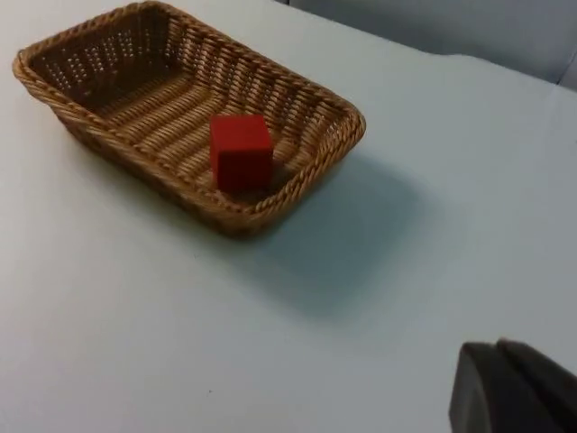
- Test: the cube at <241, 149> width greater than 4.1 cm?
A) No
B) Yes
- B
